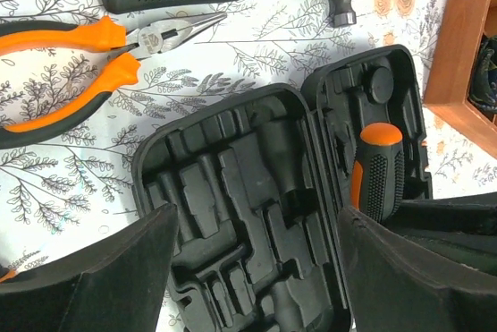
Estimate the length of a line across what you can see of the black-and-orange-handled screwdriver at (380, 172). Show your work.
True size ≈ 2.8 cm
Opposite edges: (353, 170), (403, 174)
Apparent size = √((403 − 353)² + (174 − 170)²) = 50 px
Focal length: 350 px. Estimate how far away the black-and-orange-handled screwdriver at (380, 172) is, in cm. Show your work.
Depth = focal length × true size / apparent size = 350 × 2.8 / 50 = 19.6 cm
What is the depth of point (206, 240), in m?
0.249
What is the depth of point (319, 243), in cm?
30.5
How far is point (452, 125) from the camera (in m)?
0.463
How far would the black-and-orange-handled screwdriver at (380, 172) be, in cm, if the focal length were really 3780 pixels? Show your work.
Depth = focal length × true size / apparent size = 3780 × 2.8 / 50 = 211.7 cm
